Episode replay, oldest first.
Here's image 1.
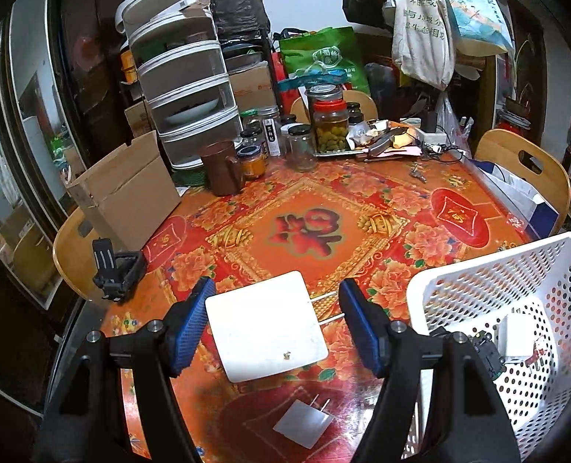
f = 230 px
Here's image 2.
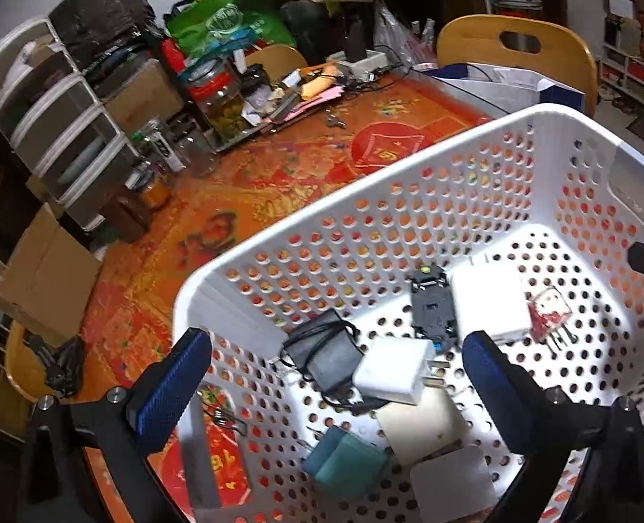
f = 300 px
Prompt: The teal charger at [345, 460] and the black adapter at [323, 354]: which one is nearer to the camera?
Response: teal charger

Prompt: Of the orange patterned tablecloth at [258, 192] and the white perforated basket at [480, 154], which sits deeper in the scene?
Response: orange patterned tablecloth

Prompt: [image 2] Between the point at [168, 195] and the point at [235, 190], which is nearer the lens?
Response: point at [235, 190]

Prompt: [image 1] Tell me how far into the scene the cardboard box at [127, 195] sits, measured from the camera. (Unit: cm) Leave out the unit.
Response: 38.3

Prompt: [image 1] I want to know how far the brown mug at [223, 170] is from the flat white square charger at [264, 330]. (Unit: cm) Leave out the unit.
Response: 45.3

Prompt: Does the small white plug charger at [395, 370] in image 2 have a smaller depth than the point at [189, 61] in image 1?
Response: yes

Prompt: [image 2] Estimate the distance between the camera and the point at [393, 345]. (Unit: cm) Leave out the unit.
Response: 18.7

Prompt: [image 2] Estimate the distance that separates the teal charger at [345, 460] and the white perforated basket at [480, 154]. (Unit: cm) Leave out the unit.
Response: 22.4

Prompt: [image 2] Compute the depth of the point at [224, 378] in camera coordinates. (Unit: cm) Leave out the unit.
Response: 16.6

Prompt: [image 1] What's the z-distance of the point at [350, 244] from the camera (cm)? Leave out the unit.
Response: 35.4

